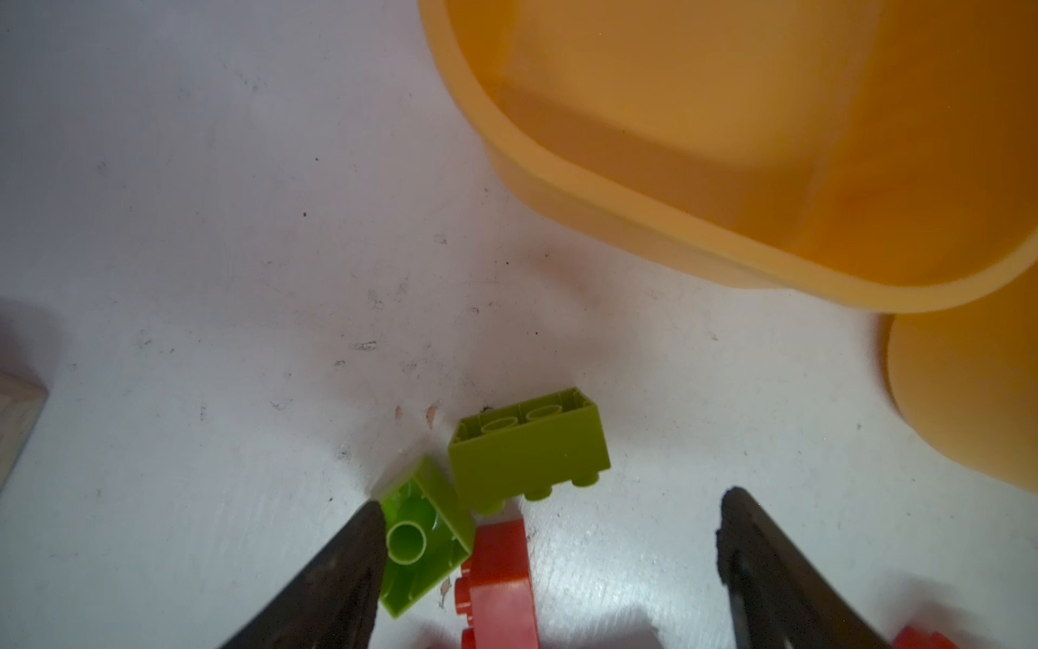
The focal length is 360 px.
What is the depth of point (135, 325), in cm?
13.4
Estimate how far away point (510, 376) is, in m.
0.142
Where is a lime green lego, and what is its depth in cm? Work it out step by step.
Location: (524, 447)
Opposite edges: (453, 472), (602, 431)
Span in pixels = √((602 − 453)² + (472 − 431)²) = 155 px
Real span ≈ 4.8 cm
Distance from the camera = focal length × real span ÷ span in pixels = 360 × 4.8 ÷ 155 = 11.1 cm
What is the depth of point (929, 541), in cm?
15.1
